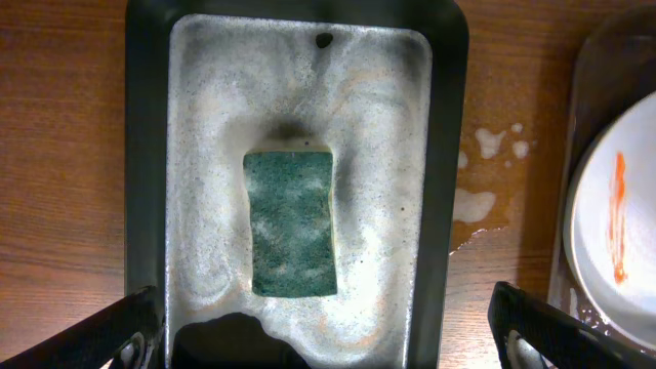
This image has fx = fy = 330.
- Compute the depth of the spot at pixel (x=561, y=68) in camera coordinates. (in inches)
- About 9.1 in from the camera.
- how far away is the spot at pixel (x=16, y=201) from the camera in this shot
(in inches)
- Estimated at 8.9 in.
- How far is the spot at pixel (x=561, y=68) from the spot at pixel (x=424, y=89) in inches?
- Around 3.9 in.
- Less than 23 in between the lens and the spot at pixel (x=451, y=252)?
- yes
- Estimate how far from the lens the spot at pixel (x=212, y=286) is. (in inches)
- 9.1 in, roughly.
